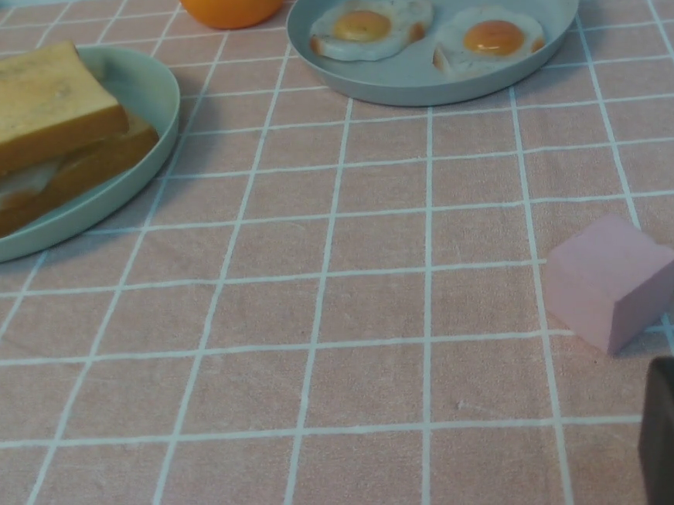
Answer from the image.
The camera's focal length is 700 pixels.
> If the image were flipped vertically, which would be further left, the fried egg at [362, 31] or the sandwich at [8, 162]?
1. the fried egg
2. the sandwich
2
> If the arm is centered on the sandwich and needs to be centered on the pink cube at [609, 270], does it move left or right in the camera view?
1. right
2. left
1
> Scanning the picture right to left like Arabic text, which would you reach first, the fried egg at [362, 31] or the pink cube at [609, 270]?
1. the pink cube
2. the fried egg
1
